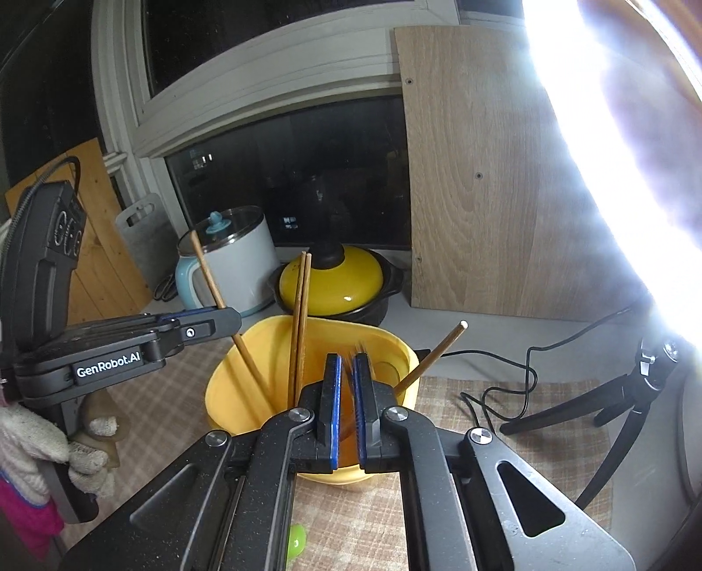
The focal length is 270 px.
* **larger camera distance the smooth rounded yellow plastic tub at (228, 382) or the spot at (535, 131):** the spot at (535, 131)
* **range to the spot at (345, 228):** 51.6 cm
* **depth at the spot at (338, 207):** 49.3 cm
